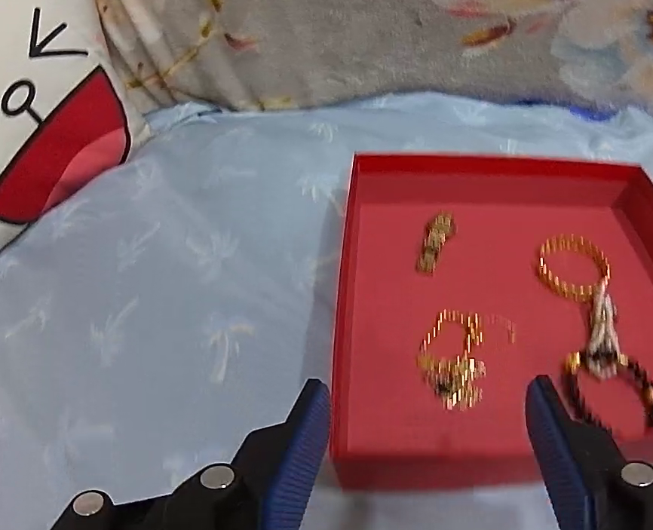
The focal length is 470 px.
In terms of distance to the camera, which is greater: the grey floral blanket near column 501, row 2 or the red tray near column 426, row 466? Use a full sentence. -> Comparing how far the grey floral blanket near column 501, row 2 and the red tray near column 426, row 466 are from the camera, the farther is the grey floral blanket.
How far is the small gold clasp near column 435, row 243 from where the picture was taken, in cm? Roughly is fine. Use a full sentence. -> The camera is separated from the small gold clasp near column 435, row 243 by 32 cm.
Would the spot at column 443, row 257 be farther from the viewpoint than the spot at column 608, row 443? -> yep
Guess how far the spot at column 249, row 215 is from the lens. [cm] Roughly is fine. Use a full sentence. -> Judging by eye, the spot at column 249, row 215 is 37 cm from the camera.
